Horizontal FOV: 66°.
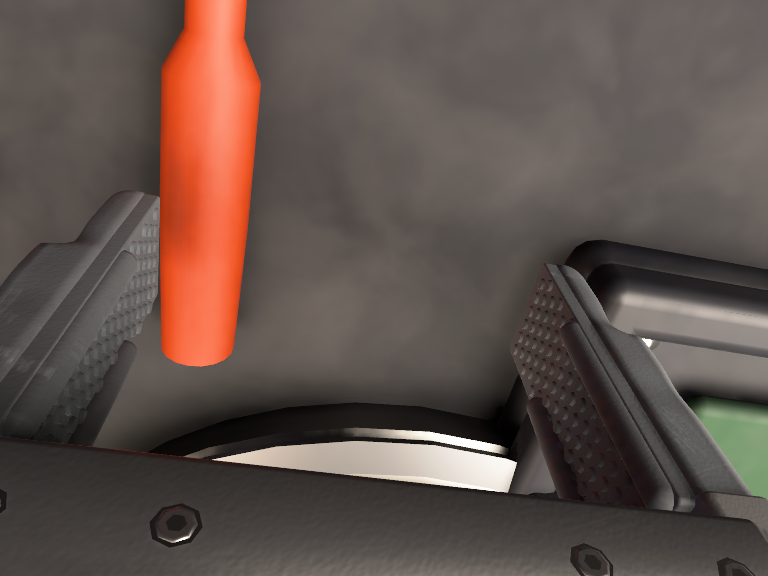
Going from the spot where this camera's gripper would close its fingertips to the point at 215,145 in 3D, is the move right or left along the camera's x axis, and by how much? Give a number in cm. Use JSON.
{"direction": "left", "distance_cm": 3.3}

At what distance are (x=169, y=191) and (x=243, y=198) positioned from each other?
0.062 ft

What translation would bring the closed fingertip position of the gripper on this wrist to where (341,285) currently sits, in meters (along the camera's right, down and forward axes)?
(-0.005, 0.002, 0.039)

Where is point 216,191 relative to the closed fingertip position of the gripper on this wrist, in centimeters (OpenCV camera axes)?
(-3.4, -2.2, 0.0)

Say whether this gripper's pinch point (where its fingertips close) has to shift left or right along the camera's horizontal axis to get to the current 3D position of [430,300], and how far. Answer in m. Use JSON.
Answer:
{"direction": "right", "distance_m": 0.024}

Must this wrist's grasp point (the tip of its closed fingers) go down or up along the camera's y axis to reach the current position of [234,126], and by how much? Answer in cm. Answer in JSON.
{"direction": "up", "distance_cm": 3.7}

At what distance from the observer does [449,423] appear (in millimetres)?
214

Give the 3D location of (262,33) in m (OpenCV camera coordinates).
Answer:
(-0.031, -0.065, 0.153)

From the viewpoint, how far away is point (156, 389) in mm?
211

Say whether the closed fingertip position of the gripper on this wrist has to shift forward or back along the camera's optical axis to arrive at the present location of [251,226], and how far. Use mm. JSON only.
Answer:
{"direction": "forward", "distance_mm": 27}

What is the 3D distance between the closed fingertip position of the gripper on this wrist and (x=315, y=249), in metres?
0.04

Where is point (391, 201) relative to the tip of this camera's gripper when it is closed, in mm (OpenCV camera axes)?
(11, -23, 25)

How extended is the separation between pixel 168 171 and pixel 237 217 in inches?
0.82

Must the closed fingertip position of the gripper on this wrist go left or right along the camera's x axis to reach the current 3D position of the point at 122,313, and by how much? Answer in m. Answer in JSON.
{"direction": "left", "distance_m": 0.045}

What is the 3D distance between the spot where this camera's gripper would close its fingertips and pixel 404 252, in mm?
38

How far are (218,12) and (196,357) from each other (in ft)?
0.31

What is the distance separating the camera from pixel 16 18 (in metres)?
0.15

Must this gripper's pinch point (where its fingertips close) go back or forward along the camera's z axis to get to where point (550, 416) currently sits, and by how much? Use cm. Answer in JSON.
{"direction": "back", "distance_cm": 1.8}

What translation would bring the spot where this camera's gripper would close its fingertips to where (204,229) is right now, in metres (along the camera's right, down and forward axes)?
(-0.039, -0.013, 0.004)

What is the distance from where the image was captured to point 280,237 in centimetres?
18.3
